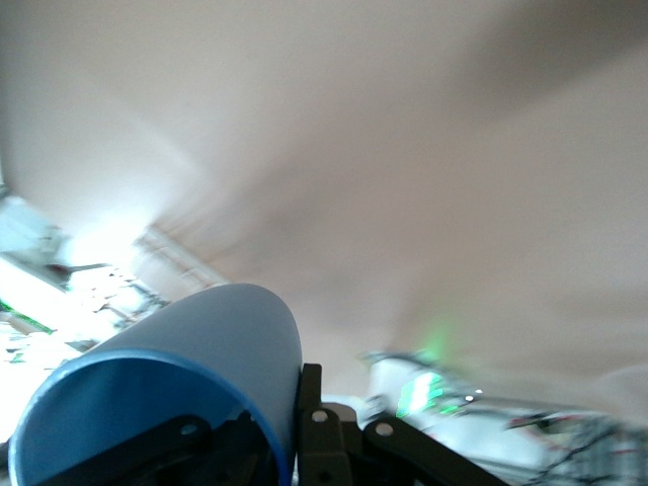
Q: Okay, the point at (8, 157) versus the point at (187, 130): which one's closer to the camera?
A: The point at (187, 130)
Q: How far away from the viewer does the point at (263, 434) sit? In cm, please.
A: Approx. 10.8 cm
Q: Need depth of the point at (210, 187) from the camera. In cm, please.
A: Approx. 66.5 cm
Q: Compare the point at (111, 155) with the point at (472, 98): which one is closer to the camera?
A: The point at (472, 98)
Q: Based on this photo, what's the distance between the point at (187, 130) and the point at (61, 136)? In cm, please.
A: Approx. 34.0 cm
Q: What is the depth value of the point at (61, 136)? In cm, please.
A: Approx. 73.0 cm
